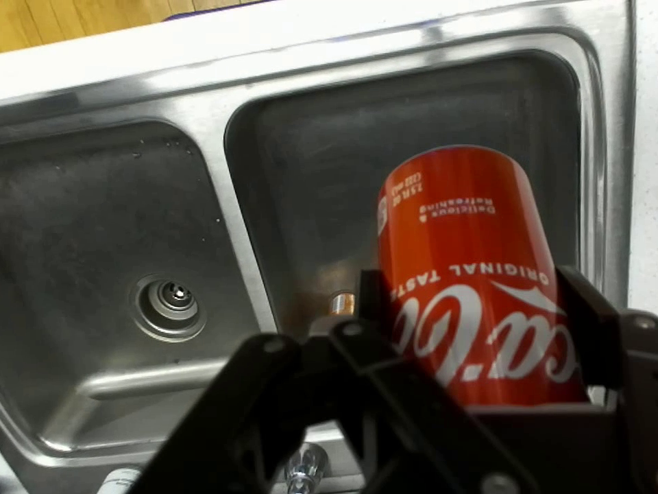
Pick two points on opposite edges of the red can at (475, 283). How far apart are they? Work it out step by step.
Real size: about 5.1 cm
Edges: (388, 305), (553, 264)
Size in the image = sqrt((553 - 388)^2 + (305 - 264)^2) = 170 px
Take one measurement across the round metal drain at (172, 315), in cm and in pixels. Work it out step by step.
Real size: about 11.4 cm
Edges: (138, 281), (192, 336)
Size in the image = sqrt((192 - 138)^2 + (336 - 281)^2) = 77 px
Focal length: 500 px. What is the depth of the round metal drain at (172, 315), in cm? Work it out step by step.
Distance from the camera = focal length * real size / size in the image = 500 * 11.4 / 77 = 74.0 cm
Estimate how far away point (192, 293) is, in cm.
73.5
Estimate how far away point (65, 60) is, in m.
0.460
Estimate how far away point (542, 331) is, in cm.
13.0
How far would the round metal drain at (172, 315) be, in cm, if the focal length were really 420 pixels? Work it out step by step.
Distance from the camera = focal length * real size / size in the image = 420 * 11.4 / 77 = 62.2 cm
